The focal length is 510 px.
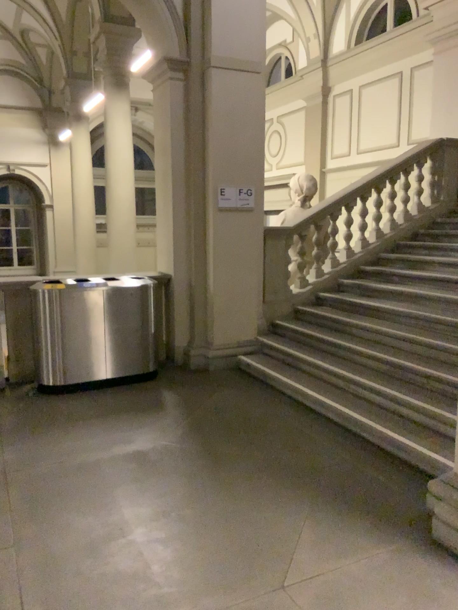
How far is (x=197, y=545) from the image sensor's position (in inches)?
96.7

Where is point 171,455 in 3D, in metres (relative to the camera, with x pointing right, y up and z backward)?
(-0.38, -1.05, -3.42)

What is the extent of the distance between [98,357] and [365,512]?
9.60 feet

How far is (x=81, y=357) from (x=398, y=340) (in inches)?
115

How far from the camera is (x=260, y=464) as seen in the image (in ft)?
10.8

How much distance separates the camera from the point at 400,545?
8.05 ft

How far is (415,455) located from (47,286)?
10.8 ft

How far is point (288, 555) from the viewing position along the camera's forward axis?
7.83 feet

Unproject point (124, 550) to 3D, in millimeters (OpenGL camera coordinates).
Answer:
(-494, -1200, -2426)

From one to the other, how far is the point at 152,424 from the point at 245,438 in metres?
0.76

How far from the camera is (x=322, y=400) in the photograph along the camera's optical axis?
4109 mm

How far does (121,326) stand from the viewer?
488 cm

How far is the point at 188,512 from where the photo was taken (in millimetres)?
2740

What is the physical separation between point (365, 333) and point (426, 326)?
0.58m

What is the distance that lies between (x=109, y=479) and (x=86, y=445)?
0.55 meters

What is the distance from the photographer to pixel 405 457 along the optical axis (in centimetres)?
320

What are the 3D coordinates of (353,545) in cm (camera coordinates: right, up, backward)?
(60, -119, -246)

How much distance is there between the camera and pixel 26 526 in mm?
2613
